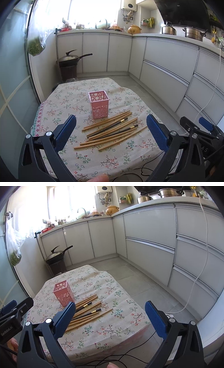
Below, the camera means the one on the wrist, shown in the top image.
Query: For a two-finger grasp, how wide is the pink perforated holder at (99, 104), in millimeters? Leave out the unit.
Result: 73
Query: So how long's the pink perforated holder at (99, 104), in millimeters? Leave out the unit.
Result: 123
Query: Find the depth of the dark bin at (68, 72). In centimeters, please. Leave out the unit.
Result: 99.3
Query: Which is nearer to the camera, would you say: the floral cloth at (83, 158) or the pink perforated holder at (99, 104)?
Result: floral cloth
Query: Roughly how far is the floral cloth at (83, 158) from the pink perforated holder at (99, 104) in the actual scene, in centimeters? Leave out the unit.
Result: 21.2
